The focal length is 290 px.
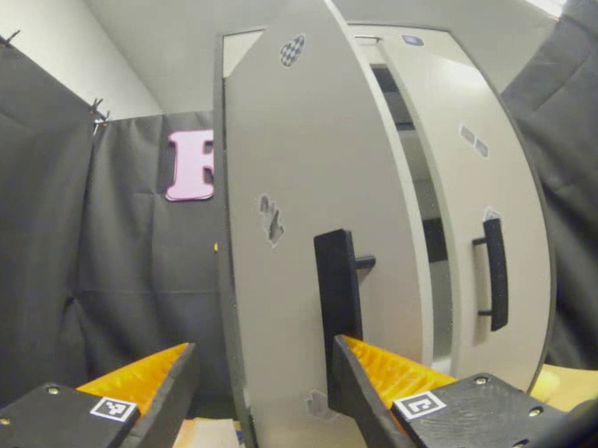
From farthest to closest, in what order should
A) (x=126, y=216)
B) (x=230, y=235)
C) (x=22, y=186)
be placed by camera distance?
(x=126, y=216)
(x=22, y=186)
(x=230, y=235)

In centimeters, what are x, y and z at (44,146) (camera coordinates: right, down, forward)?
(-91.0, -30.3, 67.6)

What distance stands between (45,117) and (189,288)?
3.060 ft

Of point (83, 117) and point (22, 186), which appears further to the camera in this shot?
point (83, 117)

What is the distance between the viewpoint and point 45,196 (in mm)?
676

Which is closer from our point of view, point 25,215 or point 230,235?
point 230,235

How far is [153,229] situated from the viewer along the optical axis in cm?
89.6

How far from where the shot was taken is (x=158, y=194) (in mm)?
944

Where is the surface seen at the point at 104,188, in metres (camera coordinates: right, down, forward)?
(-0.756, -0.145, 0.912)

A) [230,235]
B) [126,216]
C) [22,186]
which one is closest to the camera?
[230,235]

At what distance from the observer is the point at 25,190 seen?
579mm

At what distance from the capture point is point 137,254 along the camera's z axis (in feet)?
2.81

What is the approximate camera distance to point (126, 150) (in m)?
0.98

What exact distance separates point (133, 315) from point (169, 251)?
0.29 metres

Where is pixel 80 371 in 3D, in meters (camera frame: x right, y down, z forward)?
(-0.702, 0.608, 0.619)

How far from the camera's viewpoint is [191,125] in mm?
1069

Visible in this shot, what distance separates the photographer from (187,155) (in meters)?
1.03

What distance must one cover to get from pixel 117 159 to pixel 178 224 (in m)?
0.44

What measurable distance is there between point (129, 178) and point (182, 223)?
1.063ft

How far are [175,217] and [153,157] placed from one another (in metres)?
0.32

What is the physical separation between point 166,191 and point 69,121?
1.960 feet

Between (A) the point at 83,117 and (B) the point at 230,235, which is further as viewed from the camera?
(A) the point at 83,117

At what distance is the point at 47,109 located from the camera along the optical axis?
677 millimetres
